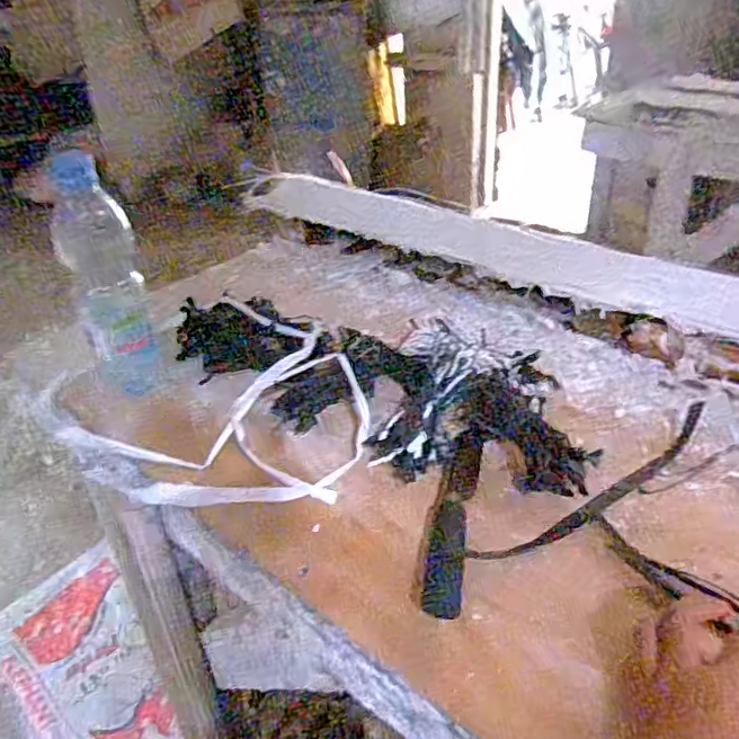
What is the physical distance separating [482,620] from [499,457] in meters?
0.152

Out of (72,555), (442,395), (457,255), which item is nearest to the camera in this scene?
(442,395)

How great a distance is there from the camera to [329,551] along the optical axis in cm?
49.9

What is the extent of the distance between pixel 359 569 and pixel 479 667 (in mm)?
112

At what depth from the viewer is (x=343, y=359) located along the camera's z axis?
0.623m

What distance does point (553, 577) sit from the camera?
0.470m

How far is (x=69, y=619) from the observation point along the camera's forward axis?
1.333 meters

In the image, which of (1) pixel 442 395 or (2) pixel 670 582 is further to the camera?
(1) pixel 442 395

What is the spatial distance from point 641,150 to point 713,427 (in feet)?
3.609

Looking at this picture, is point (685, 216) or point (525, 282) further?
point (685, 216)

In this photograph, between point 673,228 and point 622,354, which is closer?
point 622,354

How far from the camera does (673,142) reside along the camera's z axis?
140.8 centimetres

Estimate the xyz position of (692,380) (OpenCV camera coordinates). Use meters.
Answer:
(0.328, 0.011, 0.656)

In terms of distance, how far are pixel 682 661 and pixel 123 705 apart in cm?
107.8

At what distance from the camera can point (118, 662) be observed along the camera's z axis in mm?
1223

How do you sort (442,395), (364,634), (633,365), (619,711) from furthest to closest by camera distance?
(633,365), (442,395), (364,634), (619,711)

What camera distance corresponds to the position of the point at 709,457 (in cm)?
56.4

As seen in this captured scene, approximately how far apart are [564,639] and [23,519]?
1.361m

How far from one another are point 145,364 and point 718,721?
1.856 feet

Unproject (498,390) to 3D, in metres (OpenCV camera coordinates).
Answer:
(0.115, 0.019, 0.578)

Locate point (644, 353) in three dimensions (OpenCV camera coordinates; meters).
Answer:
(0.295, -0.017, 0.692)

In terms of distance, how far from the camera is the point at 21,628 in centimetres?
128.0

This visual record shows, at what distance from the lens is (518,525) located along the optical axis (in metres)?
0.511
